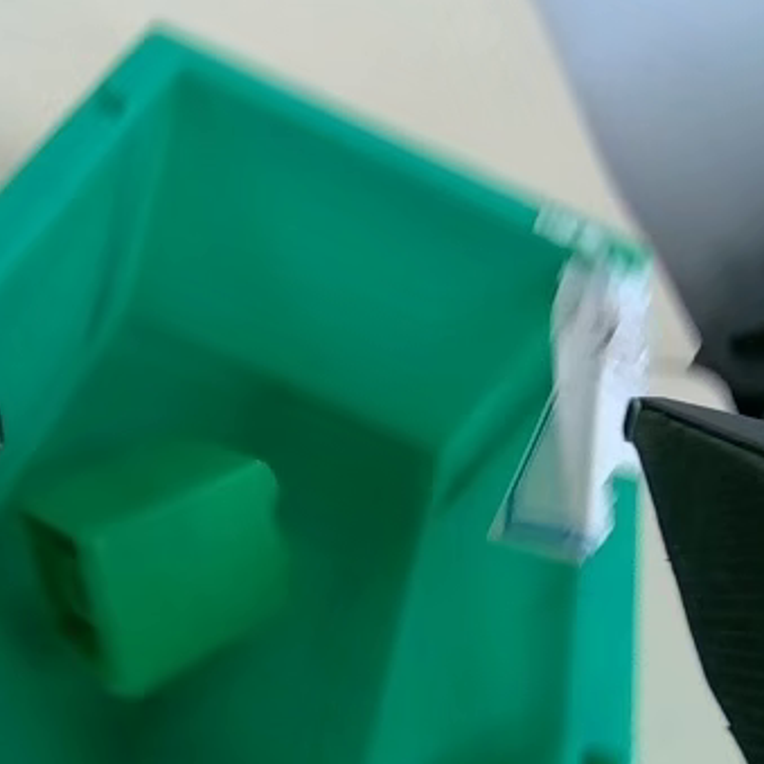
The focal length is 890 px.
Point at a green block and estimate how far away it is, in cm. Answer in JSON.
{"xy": [161, 553], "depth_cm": 18.1}
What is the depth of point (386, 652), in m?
0.22
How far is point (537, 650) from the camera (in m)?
0.16
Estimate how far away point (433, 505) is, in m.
0.24
